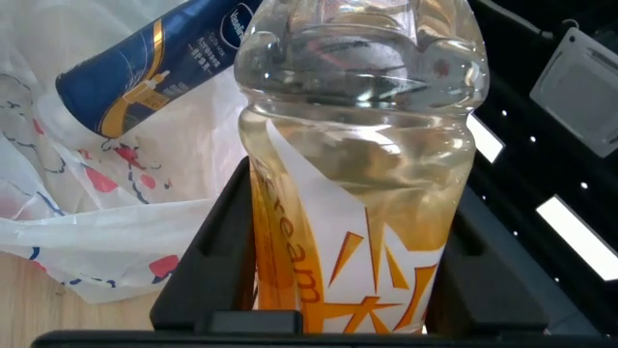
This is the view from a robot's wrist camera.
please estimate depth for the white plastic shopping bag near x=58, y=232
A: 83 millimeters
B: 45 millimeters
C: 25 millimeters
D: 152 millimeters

D

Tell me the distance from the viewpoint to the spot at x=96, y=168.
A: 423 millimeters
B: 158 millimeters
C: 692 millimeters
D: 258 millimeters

D

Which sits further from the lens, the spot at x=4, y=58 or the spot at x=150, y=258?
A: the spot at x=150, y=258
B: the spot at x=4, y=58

B

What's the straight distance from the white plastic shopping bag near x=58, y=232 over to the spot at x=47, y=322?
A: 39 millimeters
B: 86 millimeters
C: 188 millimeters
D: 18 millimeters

B

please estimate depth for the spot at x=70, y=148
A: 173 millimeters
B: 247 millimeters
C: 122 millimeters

B

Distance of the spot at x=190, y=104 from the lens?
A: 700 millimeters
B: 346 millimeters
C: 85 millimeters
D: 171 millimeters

B

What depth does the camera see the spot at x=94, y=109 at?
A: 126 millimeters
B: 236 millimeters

B

